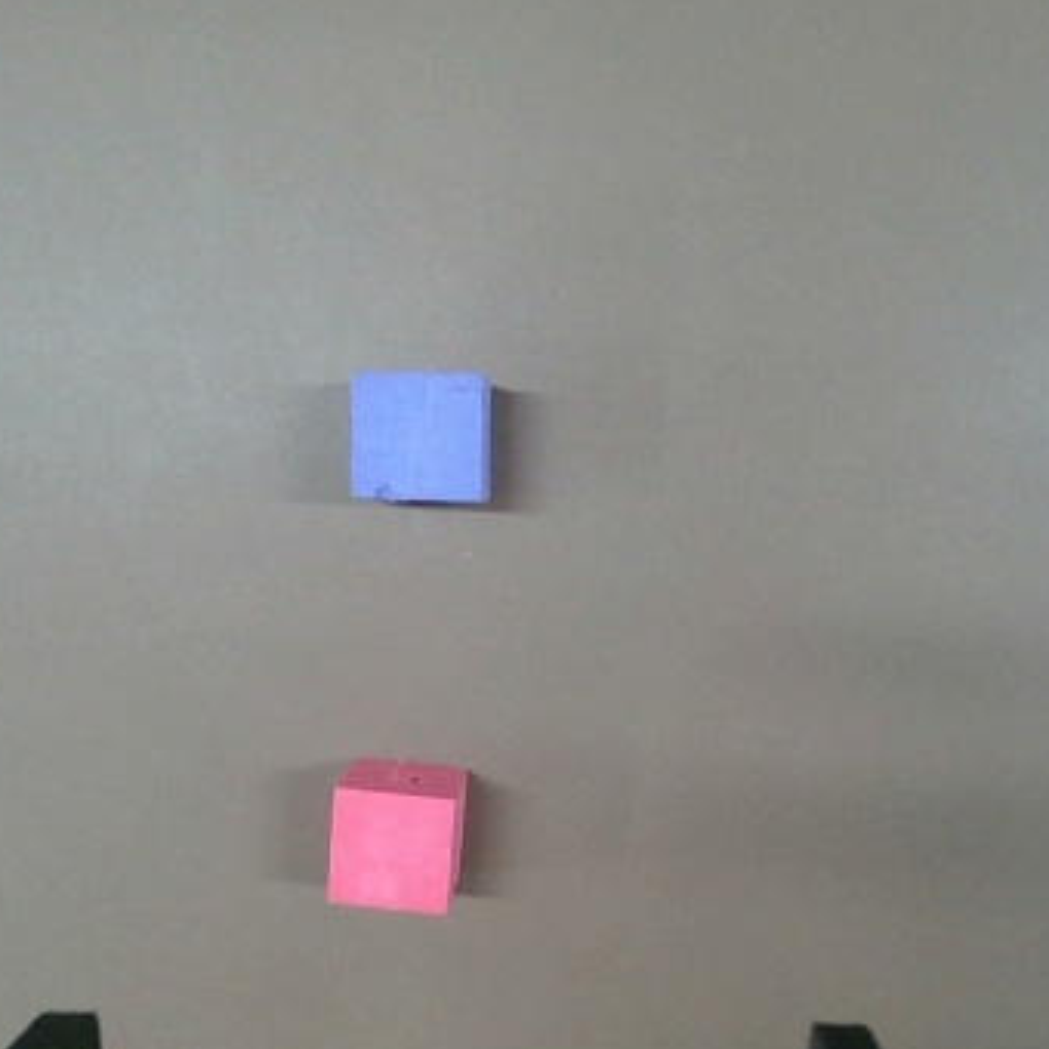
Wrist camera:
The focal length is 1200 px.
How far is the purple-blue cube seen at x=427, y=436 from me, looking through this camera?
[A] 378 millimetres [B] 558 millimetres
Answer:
B
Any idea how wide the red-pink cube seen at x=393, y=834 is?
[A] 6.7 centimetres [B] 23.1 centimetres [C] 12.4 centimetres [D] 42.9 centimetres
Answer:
A
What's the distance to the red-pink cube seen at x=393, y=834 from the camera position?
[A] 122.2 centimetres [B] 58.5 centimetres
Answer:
B
